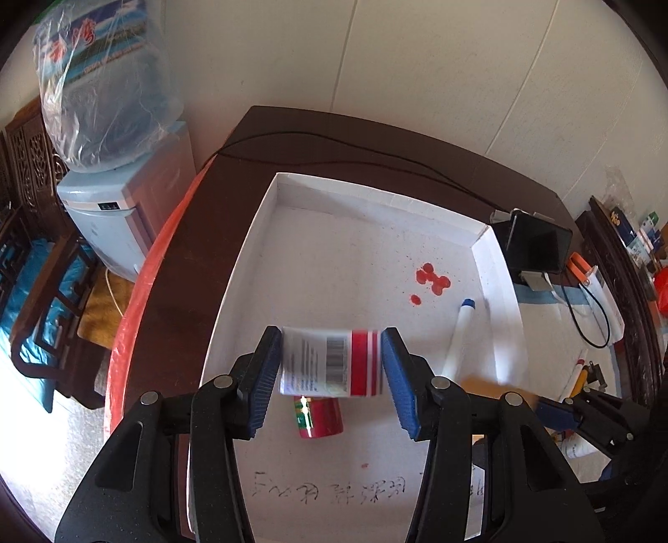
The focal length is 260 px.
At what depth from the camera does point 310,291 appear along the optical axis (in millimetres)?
216

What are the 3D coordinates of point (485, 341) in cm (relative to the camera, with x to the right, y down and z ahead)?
(15.4, 6.8, 21.7)

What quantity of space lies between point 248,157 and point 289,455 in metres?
0.333

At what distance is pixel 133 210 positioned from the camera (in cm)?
34.5

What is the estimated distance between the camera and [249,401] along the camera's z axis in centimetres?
6.8

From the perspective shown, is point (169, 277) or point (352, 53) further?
point (352, 53)

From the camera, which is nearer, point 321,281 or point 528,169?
point 321,281

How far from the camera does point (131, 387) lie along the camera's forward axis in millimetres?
142

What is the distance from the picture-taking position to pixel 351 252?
0.807 feet

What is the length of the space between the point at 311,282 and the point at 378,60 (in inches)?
17.68

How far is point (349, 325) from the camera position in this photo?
0.671ft

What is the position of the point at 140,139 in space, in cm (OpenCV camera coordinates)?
(-32.5, -22.8, 30.4)

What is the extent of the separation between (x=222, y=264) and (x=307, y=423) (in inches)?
5.97

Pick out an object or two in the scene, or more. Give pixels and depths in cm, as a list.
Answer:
- marker [458, 334]: 20.4 cm
- dark counter [188, 267]: 20.8 cm
- red can [319, 417]: 13.8 cm
- red-and-white box [329, 361]: 9.9 cm

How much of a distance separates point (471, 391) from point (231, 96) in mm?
629

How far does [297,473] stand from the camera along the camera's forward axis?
0.136 metres

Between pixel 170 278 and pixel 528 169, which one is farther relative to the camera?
pixel 528 169

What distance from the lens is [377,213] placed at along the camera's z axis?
264 millimetres
